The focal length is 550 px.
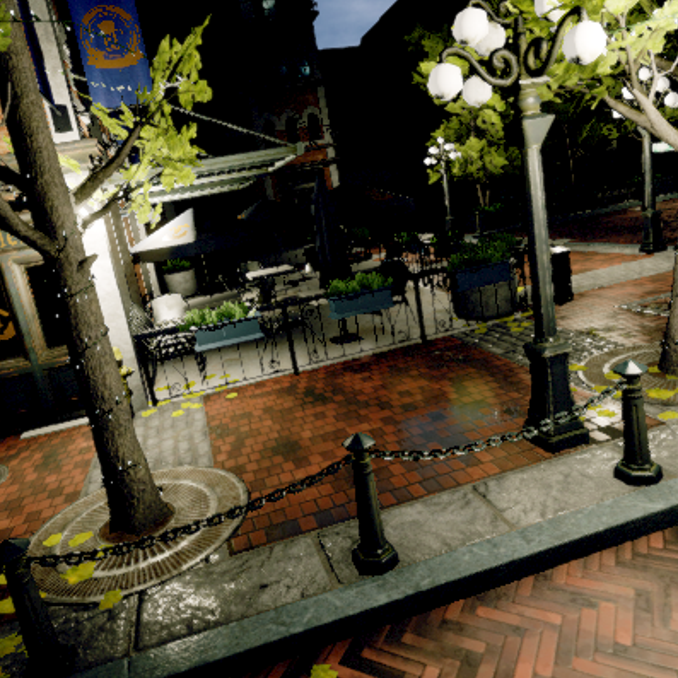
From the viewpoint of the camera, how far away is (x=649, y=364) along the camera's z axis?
604 centimetres

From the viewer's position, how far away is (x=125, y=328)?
22.9 ft

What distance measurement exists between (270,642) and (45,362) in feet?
18.0

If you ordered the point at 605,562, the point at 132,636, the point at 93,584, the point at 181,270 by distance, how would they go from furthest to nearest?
the point at 181,270 > the point at 93,584 > the point at 605,562 > the point at 132,636

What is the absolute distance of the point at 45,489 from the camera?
17.8 feet

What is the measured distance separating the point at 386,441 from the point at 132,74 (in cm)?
539

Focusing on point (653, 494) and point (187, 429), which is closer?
point (653, 494)

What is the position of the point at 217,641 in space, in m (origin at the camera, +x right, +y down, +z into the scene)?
(-0.69, 1.70, 3.11)

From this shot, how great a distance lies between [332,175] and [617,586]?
22.5 m

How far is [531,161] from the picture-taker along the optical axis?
13.7 feet

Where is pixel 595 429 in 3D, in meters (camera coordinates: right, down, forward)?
(2.20, 0.78, 4.93)

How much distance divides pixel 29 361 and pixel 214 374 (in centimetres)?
251

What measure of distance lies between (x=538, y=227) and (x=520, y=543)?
2301mm

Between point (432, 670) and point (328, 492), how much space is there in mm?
1766

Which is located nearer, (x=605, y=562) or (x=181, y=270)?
(x=605, y=562)

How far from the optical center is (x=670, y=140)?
15.7 ft

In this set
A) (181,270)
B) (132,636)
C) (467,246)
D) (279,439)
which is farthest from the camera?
(181,270)

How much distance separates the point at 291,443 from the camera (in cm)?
559

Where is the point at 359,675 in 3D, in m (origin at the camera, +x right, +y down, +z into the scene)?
(0.10, 1.77, 2.96)

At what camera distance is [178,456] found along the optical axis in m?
5.62

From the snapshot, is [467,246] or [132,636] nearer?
[132,636]

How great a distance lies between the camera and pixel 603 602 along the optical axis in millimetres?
3225

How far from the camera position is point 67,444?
256 inches
